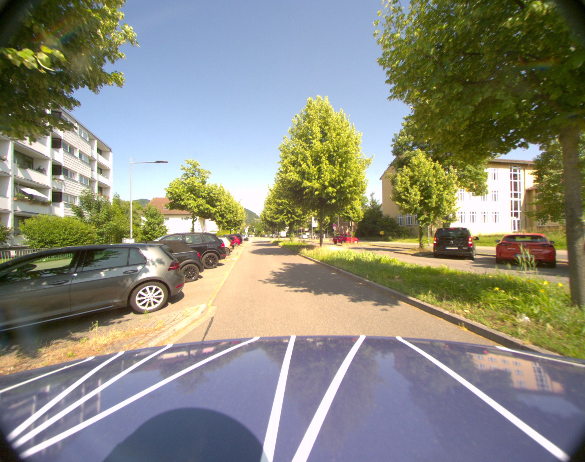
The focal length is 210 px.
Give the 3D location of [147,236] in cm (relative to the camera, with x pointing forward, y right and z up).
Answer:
(3085, -2201, -45)

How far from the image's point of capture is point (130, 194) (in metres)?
15.4

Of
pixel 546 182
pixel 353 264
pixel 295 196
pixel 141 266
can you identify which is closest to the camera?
pixel 141 266

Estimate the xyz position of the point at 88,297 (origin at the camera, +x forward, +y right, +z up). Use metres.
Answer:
(3.56, -3.57, -1.11)

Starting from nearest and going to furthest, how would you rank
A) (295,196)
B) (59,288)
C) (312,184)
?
1. (59,288)
2. (312,184)
3. (295,196)

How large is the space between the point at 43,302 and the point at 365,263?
28.3ft

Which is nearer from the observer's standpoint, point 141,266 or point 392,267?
point 141,266

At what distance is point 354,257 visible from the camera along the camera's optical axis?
9959 mm

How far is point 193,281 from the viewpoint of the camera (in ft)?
22.5

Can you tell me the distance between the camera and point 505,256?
29.4 feet

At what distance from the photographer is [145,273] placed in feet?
13.7

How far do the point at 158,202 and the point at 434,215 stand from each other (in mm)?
59714

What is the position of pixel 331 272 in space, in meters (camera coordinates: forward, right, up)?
(8.02, 1.49, -1.53)

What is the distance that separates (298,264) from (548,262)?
38.2 feet

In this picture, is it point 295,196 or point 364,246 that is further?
point 364,246

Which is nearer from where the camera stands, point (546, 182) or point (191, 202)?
point (191, 202)

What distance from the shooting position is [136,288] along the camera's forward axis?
4.00 metres

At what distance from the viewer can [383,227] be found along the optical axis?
33.5m

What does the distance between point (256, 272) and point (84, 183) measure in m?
28.2

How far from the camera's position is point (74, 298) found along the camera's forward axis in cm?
346

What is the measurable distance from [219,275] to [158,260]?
445cm

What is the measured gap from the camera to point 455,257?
11.1m

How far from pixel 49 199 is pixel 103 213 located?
6.19m
